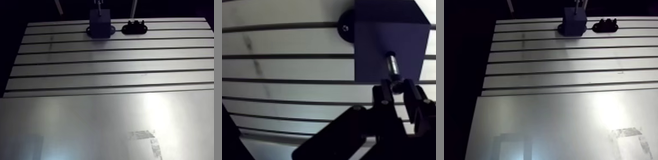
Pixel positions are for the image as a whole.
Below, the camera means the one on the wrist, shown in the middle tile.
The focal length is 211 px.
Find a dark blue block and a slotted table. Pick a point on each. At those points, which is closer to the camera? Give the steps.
Dark blue block: at (388, 33), depth ~ 19.8 cm
Slotted table: at (265, 66), depth ~ 31.3 cm
Comparison: 19.8 < 31.3
Closer: dark blue block
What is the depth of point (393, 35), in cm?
20.0
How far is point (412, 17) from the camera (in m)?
0.204
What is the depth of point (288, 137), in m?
0.436
